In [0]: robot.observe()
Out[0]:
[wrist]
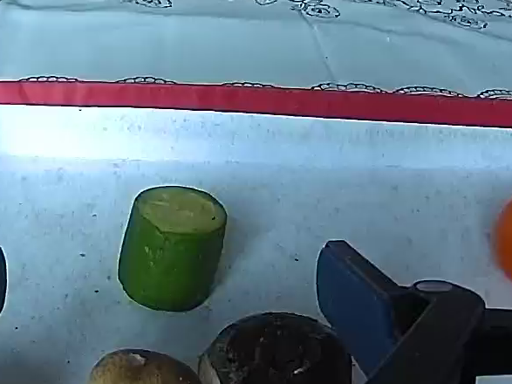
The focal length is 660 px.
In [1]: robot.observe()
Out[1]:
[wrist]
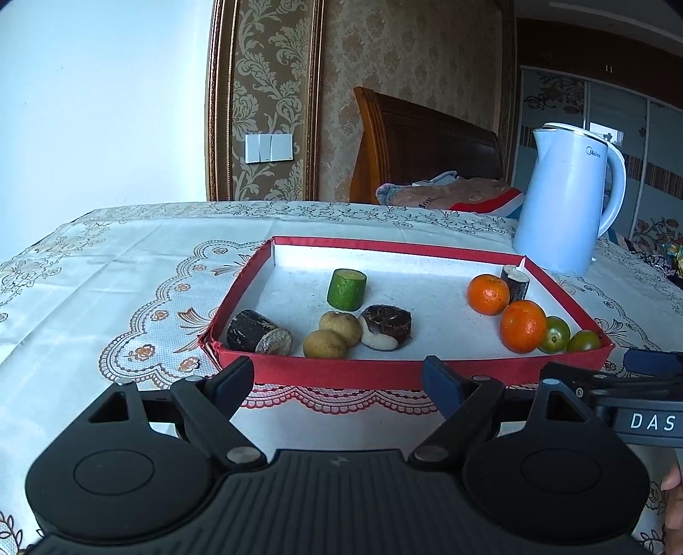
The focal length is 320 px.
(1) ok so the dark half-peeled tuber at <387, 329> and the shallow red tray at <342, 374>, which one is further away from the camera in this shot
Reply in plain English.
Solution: Farther: the dark half-peeled tuber
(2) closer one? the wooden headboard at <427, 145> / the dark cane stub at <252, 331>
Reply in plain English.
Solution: The dark cane stub, by the look of it.
